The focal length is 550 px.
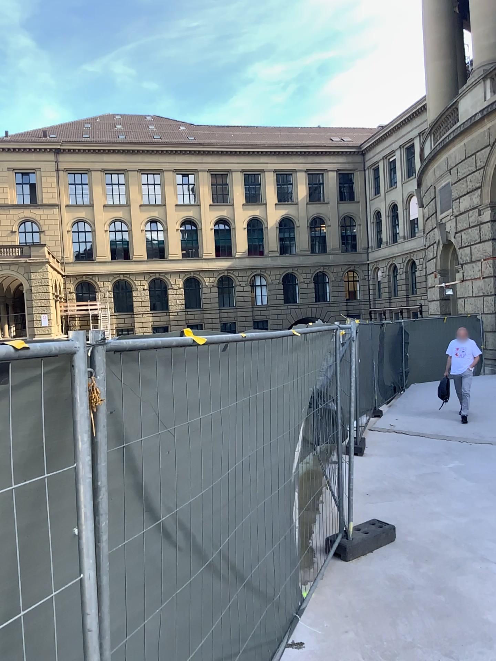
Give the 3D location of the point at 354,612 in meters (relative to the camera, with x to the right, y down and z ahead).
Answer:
(0.72, 1.95, 3.71)

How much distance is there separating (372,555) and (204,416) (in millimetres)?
2836

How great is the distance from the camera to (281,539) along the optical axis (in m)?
3.70

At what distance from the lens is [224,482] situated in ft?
9.98

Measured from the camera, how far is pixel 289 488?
159 inches

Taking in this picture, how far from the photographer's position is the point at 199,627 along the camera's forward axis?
2.58 metres

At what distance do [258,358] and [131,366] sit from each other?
1.21m

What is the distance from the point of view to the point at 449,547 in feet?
15.0

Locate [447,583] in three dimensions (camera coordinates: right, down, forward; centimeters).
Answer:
(147, 192, 404)

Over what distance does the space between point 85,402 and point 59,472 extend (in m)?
0.25

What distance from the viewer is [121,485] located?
2.01 meters

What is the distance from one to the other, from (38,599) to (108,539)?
30cm

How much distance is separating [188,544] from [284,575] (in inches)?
59.7

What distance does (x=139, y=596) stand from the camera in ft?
5.68

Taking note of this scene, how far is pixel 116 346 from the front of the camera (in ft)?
5.49

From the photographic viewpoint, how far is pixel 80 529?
4.81ft

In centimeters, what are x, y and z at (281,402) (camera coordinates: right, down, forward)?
(24, 55, 382)
